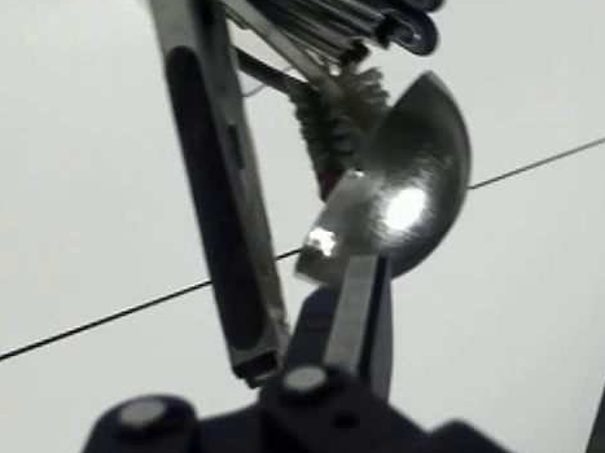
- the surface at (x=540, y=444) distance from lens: 47.7 in.
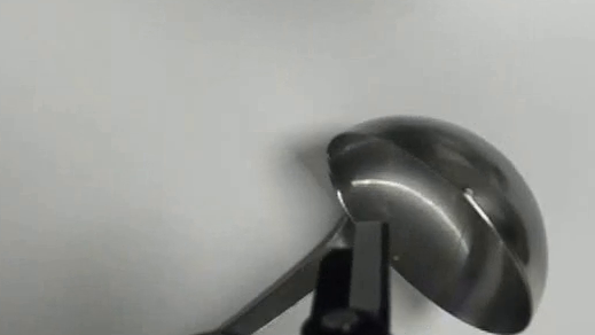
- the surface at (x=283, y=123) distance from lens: 11.4 in.
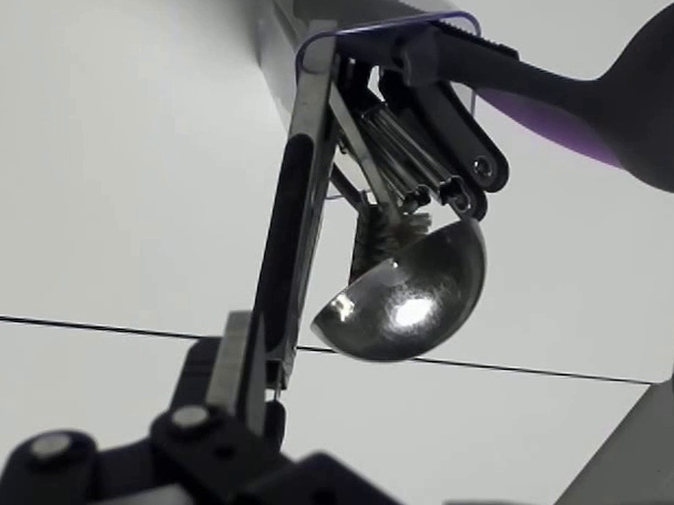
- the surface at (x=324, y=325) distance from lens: 12.6 in.
